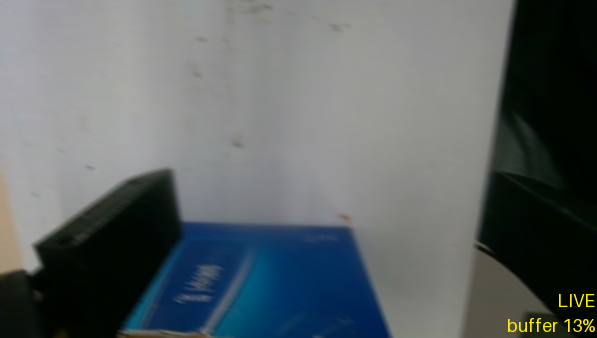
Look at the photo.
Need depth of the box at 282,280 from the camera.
8.9 inches

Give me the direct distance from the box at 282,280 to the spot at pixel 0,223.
12.8 inches

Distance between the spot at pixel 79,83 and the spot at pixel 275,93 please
7.4 inches

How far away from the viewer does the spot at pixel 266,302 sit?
7.9 inches

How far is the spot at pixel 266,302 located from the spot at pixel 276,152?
5.9 inches

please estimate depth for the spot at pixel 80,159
12.2 inches

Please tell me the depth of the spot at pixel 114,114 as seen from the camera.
11.8 inches

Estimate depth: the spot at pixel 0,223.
12.8 inches

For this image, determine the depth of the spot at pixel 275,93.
11.6 inches

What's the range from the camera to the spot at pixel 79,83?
11.5 inches

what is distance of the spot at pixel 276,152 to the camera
12.2 inches

